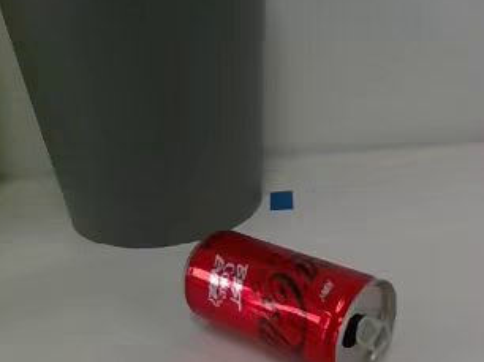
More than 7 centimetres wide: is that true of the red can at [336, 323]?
No.

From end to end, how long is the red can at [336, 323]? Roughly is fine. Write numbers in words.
Eleven centimetres.

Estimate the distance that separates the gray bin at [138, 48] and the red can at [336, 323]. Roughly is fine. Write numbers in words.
Twenty-one centimetres.

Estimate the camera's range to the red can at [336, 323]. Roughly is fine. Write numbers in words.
Twenty-eight centimetres.

